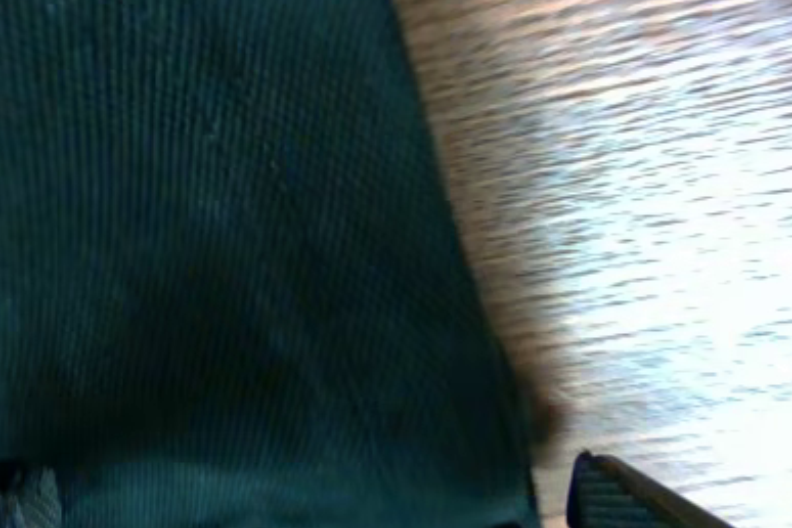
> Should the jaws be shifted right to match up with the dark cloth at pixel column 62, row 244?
no
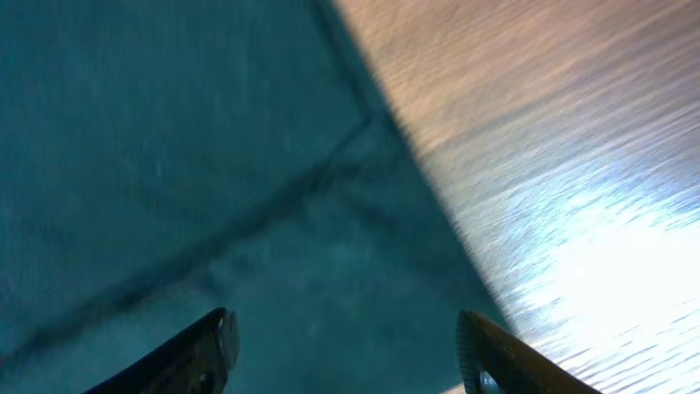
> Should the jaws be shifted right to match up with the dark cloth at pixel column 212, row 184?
no
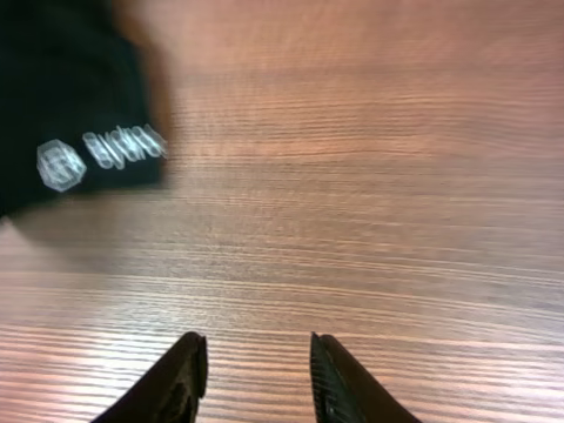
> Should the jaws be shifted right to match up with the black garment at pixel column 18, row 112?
no
